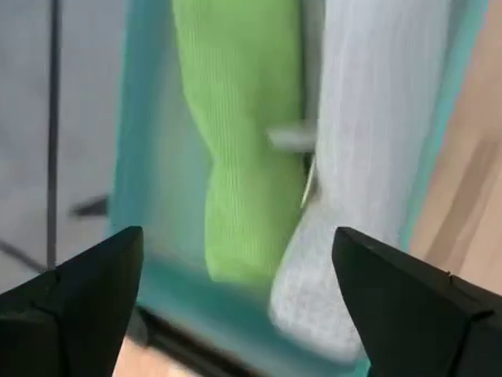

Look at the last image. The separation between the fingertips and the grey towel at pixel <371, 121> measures 9.4 cm.
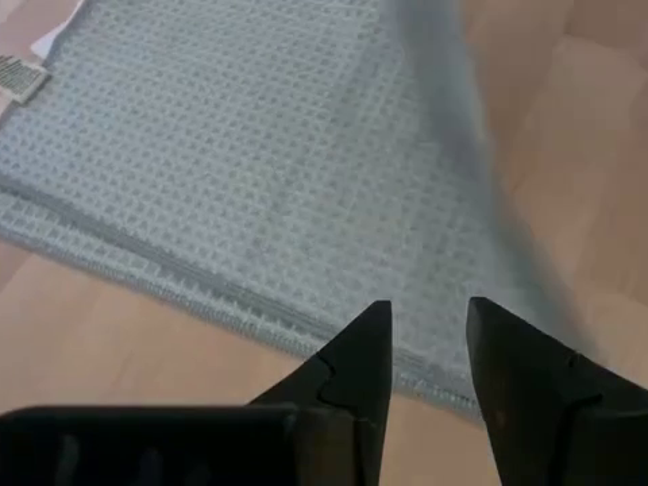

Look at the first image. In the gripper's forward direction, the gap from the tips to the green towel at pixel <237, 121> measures 12.1 cm.
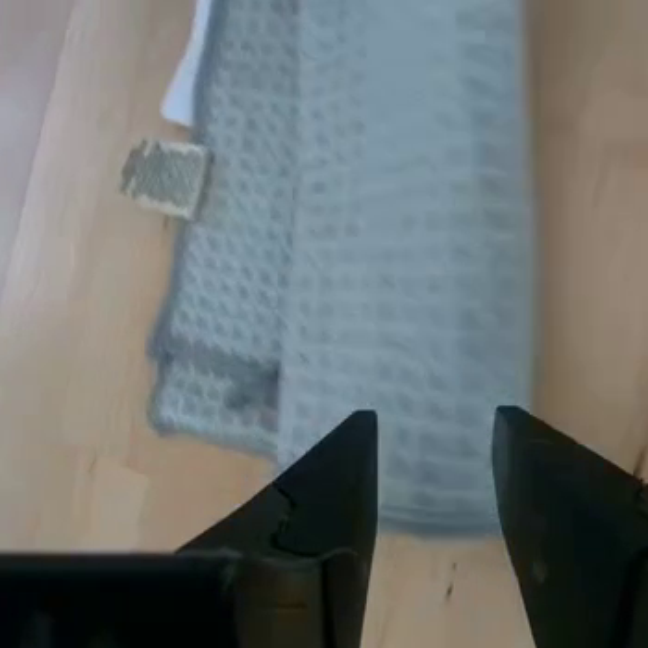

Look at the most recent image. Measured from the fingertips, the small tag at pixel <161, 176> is 15.9 cm away.
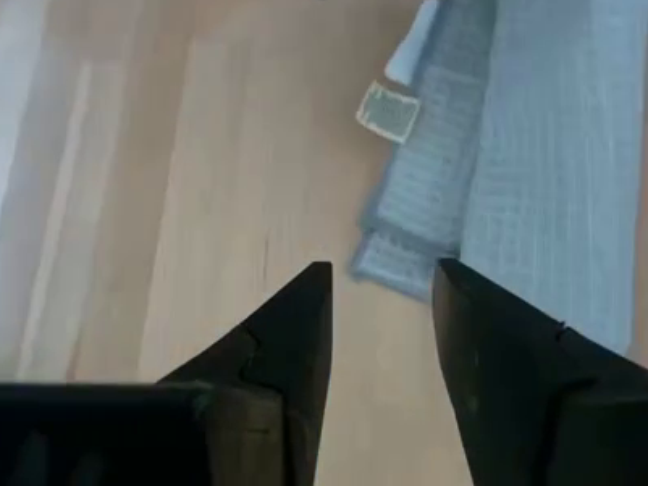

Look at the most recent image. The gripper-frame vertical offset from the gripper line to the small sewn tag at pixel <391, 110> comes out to 0.4 cm up.
